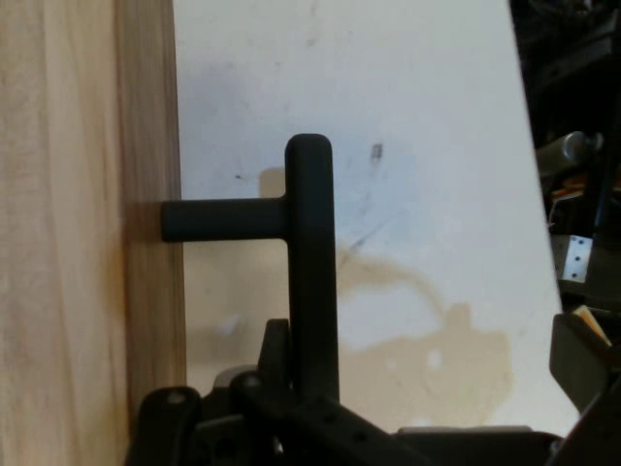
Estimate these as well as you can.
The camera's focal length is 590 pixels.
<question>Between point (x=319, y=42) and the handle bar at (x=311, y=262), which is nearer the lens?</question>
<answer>The handle bar at (x=311, y=262) is nearer.</answer>
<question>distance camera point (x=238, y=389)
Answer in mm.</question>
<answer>It's roughly 126 mm from the lens.</answer>
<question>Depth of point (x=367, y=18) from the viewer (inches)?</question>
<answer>I'd say 10.3 in.</answer>
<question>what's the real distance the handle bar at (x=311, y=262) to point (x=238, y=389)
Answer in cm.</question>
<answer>Around 5.3 cm, point to point.</answer>
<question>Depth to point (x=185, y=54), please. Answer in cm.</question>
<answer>About 25.5 cm.</answer>
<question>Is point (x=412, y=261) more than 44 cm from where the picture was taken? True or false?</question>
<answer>false</answer>
